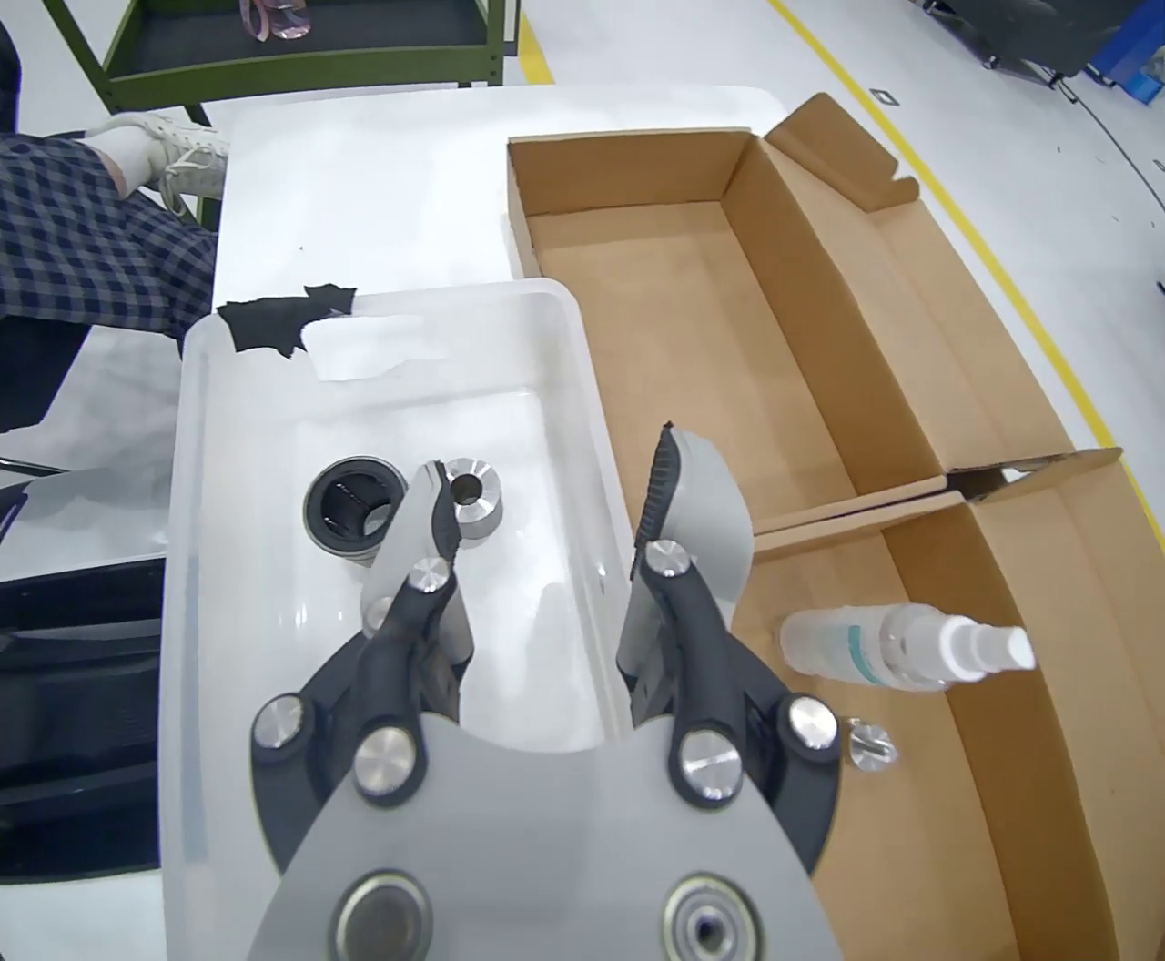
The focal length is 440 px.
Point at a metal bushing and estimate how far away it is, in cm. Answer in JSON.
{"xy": [353, 499], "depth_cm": 24.0}
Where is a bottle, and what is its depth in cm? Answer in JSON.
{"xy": [899, 645], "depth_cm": 18.5}
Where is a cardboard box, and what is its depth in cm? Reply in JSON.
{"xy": [774, 295], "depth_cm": 36.3}
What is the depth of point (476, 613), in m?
0.269
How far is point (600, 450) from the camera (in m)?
0.207
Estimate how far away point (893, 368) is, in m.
0.278
